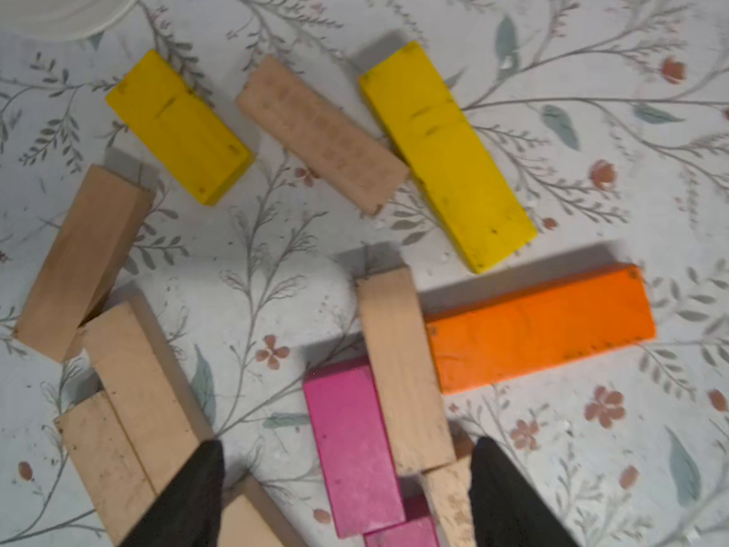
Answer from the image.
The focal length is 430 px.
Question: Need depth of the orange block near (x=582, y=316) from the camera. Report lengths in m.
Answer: about 0.17 m

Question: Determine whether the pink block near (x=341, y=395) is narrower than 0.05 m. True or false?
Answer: true

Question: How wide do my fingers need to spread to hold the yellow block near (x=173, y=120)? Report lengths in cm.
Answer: about 3 cm

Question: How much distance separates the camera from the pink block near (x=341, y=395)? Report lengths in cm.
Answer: about 17 cm

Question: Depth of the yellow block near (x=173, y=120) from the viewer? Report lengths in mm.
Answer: about 176 mm

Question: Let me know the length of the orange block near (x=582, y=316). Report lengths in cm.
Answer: about 9 cm

